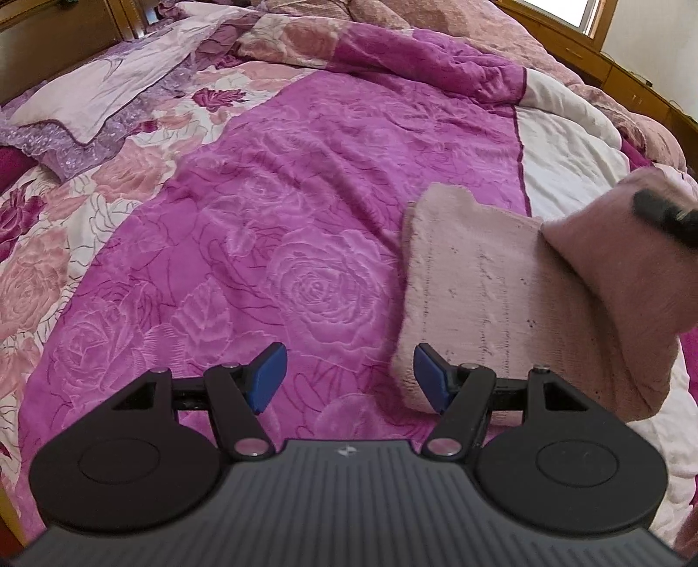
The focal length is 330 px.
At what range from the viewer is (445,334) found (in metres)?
0.218

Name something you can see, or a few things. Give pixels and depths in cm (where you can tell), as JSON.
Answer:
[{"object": "pale lilac floral pillow", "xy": [104, 91], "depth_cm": 33.9}, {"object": "wood-framed window", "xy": [562, 13]}, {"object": "white fabric panel", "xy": [562, 161], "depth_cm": 48.2}, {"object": "magenta rose-embossed quilt", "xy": [305, 209], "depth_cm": 30.9}]

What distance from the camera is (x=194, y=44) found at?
49.3cm

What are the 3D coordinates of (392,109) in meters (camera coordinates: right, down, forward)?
(0.073, -0.276, 0.494)

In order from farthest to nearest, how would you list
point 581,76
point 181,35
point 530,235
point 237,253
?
point 581,76 → point 181,35 → point 530,235 → point 237,253

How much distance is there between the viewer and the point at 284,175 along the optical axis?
33.7cm

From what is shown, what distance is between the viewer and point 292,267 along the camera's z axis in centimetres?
26.0

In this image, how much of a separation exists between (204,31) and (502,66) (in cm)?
64.5

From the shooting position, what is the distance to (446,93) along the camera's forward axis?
559mm

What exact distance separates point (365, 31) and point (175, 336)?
62.7 centimetres

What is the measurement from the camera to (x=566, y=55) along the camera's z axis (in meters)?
1.494

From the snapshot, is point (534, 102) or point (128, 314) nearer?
point (128, 314)

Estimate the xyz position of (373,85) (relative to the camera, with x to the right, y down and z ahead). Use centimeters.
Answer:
(4.7, -36.1, 54.9)

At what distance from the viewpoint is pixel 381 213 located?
0.317m

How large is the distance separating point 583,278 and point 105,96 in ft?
2.225

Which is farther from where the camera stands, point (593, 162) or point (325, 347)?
point (593, 162)

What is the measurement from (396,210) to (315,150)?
12.3 cm

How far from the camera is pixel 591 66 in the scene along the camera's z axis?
57.31 inches
